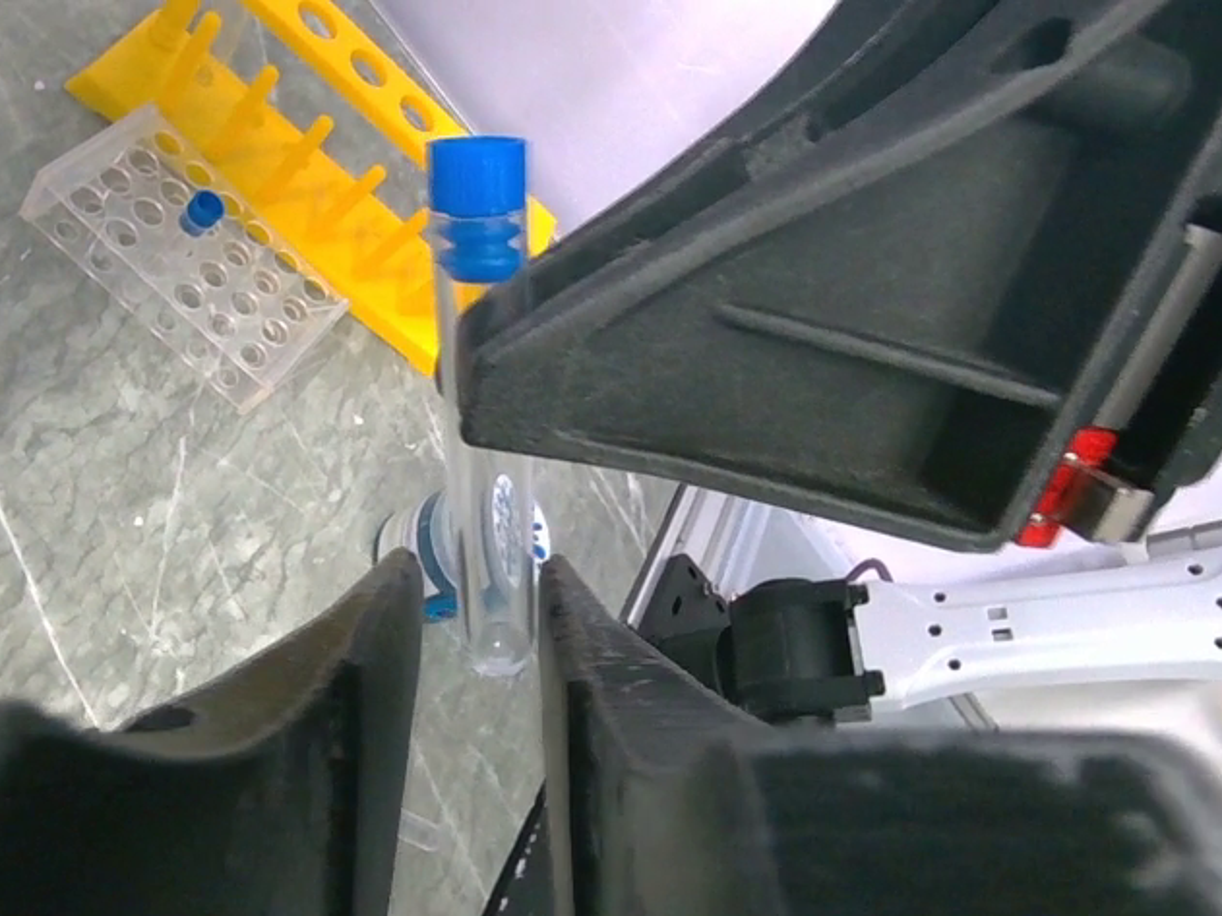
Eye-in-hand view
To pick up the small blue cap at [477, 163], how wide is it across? 1.2 cm
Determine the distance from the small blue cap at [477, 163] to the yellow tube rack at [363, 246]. 40.4 cm
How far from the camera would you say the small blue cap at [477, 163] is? 10.0 cm
